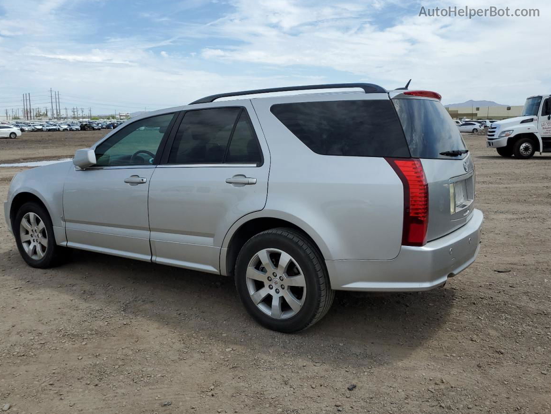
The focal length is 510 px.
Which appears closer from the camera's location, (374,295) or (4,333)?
(4,333)

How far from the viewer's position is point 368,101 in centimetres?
359

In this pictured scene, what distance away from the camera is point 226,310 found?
172 inches

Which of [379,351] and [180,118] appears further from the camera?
[180,118]

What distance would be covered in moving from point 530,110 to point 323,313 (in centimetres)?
1844

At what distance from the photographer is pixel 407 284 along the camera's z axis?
11.3ft

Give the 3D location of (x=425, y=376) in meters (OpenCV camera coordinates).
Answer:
(0.96, 1.08, 3.25)

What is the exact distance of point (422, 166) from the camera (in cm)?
336

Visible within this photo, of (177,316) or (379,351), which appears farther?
(177,316)

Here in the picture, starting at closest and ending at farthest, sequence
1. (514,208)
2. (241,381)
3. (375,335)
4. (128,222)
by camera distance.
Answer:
(241,381) → (375,335) → (128,222) → (514,208)

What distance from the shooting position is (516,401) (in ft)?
9.71

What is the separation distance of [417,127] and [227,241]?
167cm

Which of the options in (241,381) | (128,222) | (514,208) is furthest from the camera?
(514,208)

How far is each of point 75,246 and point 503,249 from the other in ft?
16.0

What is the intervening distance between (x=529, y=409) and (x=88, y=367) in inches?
107

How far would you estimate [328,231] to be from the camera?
3.53 meters

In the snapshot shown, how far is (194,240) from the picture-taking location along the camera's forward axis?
13.8 ft

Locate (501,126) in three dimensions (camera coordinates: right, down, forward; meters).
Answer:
(8.64, -3.09, 19.44)

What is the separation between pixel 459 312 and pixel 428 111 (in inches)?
67.2

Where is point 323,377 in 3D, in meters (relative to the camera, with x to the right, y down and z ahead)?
(0.31, 1.09, 3.26)

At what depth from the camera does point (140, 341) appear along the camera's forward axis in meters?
3.76

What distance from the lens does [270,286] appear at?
383cm

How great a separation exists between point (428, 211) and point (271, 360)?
57.5 inches
